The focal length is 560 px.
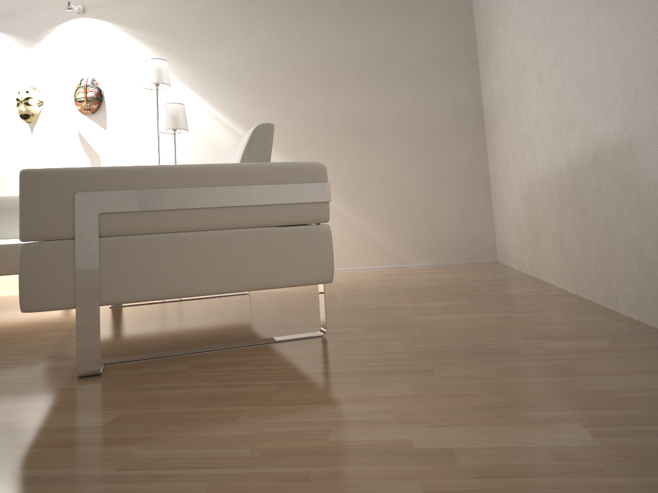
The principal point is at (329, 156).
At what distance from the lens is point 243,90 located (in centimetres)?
468

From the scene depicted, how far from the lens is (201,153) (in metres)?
4.66

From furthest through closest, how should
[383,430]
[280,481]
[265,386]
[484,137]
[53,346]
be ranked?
[484,137]
[53,346]
[265,386]
[383,430]
[280,481]

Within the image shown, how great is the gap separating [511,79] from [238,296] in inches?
80.2

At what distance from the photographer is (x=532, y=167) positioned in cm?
303

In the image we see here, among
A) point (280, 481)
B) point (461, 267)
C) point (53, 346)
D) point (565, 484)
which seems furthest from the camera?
point (461, 267)

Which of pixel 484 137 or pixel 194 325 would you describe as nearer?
pixel 194 325

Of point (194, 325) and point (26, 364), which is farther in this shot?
point (194, 325)

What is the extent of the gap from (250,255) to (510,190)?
2397 millimetres

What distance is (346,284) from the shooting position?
3.39 meters

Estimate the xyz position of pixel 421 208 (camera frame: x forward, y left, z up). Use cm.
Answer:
(440, -73, -40)

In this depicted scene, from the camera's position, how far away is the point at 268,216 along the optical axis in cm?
174

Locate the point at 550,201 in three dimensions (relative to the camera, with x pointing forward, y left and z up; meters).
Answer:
(2.73, -1.07, -0.22)

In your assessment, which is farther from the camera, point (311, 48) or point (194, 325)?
point (311, 48)

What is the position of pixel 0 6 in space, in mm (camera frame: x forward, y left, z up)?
(5031, 2939, 1347)

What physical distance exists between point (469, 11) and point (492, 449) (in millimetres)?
4078

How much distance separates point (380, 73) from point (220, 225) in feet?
10.1

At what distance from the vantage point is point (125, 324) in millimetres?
2399

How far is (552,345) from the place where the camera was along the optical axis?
5.09ft

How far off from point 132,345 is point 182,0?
3562 mm

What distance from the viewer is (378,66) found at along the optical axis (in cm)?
457

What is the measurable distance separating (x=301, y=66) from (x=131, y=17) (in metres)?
1.57

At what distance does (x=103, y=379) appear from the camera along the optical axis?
4.89ft
